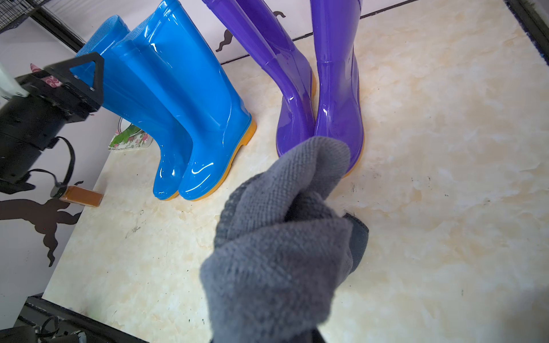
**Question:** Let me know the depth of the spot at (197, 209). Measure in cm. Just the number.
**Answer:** 44.8

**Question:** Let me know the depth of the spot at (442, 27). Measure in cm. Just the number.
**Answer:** 40.0

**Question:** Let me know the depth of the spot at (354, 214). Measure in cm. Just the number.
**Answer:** 31.7

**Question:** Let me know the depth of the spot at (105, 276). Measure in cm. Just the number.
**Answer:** 47.2

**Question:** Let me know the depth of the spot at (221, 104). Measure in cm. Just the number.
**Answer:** 39.7

